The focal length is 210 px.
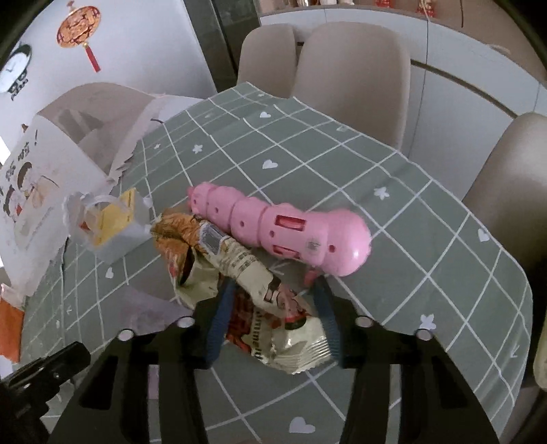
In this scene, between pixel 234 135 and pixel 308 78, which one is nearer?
pixel 234 135

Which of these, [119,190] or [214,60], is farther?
[214,60]

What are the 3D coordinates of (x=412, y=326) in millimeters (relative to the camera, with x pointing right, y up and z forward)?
(84, -59, 99)

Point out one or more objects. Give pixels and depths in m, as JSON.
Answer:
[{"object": "pink plastic caterpillar toy", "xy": [283, 229], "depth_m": 0.117}, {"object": "green checked tablecloth", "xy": [428, 239], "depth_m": 0.125}, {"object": "crumpled snack wrapper", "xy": [239, 274], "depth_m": 0.107}]

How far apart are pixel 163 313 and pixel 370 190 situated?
7.41 inches

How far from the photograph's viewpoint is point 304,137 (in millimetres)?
211

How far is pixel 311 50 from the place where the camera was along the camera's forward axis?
51.8 centimetres

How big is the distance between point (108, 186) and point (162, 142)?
0.372 feet

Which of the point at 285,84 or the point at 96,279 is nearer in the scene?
the point at 96,279

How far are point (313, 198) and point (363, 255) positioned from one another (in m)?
0.07

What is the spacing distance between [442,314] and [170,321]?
187mm

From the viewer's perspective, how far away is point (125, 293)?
0.486ft

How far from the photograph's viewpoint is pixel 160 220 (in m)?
0.14

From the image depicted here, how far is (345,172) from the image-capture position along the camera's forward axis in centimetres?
17.3

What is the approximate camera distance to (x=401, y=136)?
1.598 ft

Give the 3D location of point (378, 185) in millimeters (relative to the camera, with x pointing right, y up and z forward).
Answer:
(87, 37, 159)

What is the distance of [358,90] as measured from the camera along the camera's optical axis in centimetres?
51.1

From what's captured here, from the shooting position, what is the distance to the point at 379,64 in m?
0.41
